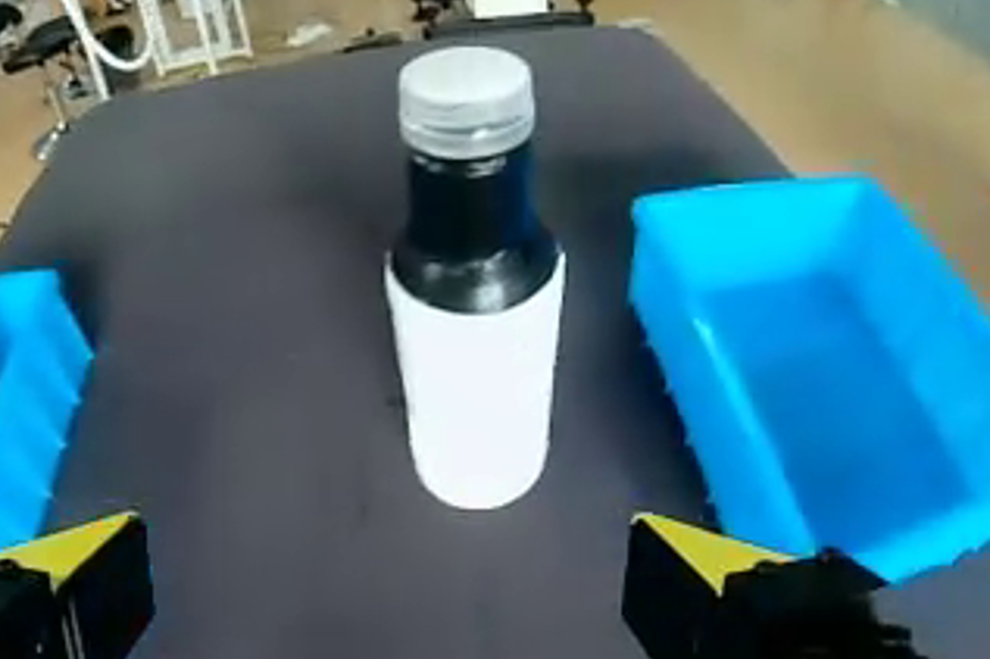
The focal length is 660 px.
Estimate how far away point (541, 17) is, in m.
2.38
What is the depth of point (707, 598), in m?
0.08
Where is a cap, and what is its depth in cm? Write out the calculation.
Pixel: (463, 98)
Edges: (401, 103), (532, 103)
Size in the image = 532 − 401 = 131 px
Real size ≈ 3.8 cm
Distance = focal length × real size / size in the image = 660 × 3.8 / 131 = 19.1 cm
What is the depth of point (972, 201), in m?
1.54
